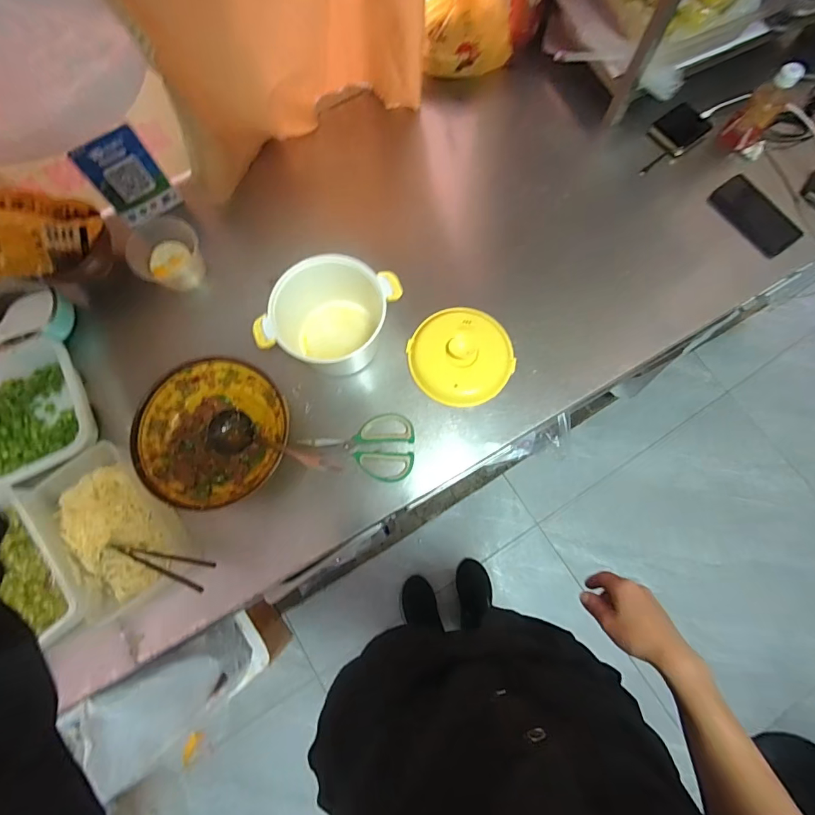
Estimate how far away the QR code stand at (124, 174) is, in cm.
78.3
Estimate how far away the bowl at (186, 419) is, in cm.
68.0
